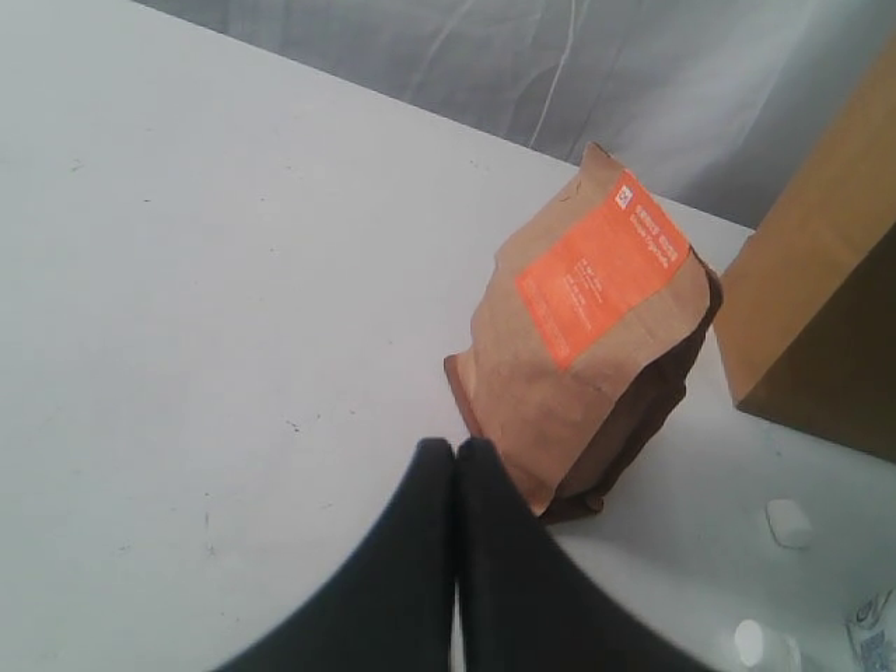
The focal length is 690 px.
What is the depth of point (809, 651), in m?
0.383
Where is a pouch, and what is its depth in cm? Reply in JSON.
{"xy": [588, 338], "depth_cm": 33.1}
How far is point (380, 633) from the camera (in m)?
0.065
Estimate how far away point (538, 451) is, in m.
0.363
